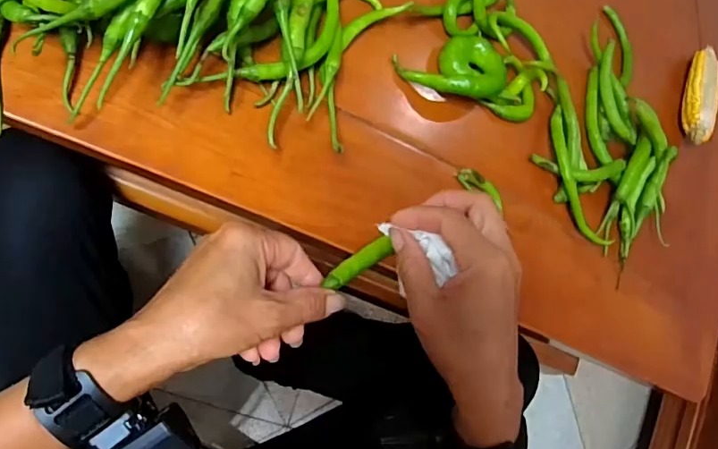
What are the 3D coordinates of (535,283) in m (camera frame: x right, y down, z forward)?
(0.140, 0.044, 0.417)

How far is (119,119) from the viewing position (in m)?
0.305

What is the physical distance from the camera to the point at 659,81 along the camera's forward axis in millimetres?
543

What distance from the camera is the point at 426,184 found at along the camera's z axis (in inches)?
14.85

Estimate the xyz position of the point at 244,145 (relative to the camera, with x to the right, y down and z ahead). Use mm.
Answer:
(-69, -49, 332)

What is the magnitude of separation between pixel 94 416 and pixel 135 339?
0.044 meters

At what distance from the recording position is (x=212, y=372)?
84.1cm

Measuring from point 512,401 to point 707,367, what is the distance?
36.9cm

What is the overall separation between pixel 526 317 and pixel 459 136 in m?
0.146

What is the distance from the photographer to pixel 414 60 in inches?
15.31

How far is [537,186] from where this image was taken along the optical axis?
428 mm

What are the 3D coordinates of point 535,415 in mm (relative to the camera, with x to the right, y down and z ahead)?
(405, 408, 1126)

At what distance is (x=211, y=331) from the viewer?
10.11 inches

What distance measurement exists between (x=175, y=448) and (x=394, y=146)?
0.236m

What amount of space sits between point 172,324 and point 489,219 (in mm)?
191

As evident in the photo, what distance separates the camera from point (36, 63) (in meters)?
0.285

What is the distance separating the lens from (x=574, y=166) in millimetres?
425

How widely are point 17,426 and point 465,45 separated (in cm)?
37.4
